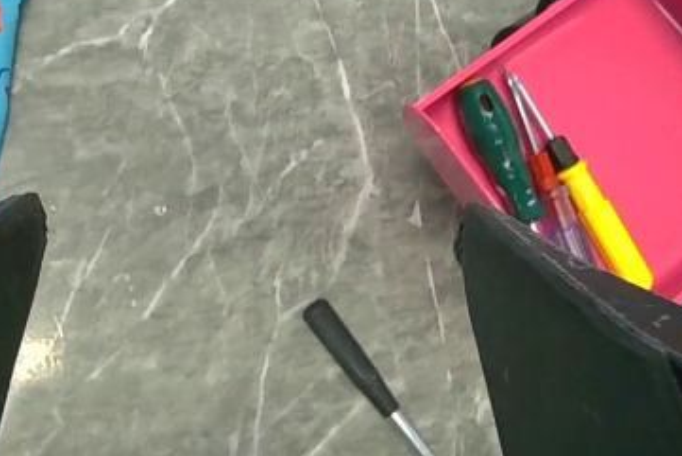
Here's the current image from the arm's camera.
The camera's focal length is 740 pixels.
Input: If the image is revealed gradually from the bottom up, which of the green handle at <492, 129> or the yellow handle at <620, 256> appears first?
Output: the yellow handle
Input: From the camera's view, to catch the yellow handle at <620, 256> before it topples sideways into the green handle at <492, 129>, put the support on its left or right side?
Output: left
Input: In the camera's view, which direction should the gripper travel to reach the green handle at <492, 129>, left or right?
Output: right
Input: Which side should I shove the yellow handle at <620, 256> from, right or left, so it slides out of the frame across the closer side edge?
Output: left
